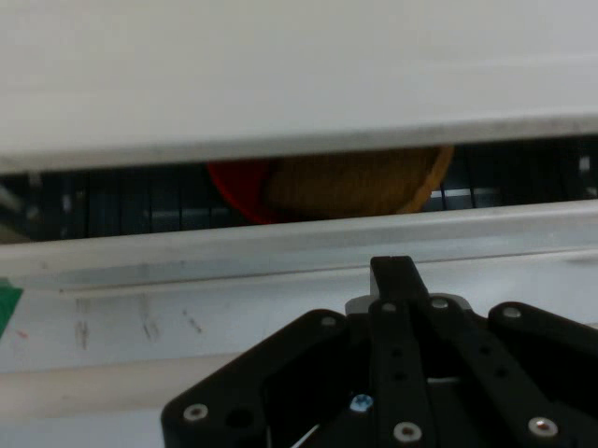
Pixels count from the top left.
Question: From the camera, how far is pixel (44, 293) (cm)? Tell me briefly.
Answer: Along the camera's viewing axis, pixel (44, 293) is 50.6 cm out.

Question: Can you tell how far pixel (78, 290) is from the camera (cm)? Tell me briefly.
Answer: Measured from the camera, pixel (78, 290) is 50.0 cm away.

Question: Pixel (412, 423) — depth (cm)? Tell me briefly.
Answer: The z-distance from the camera to pixel (412, 423) is 9.7 cm.

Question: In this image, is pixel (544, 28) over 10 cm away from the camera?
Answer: yes

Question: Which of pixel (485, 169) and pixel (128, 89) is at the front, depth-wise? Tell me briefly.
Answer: Pixel (485, 169) and pixel (128, 89) differ in depth, and the closer of them is pixel (128, 89).

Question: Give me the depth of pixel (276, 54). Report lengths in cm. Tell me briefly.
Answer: From where the picture was taken, pixel (276, 54) is about 18.5 cm away.

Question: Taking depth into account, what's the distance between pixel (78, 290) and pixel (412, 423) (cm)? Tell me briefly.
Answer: The actual distance between pixel (78, 290) and pixel (412, 423) is close to 45.6 cm.

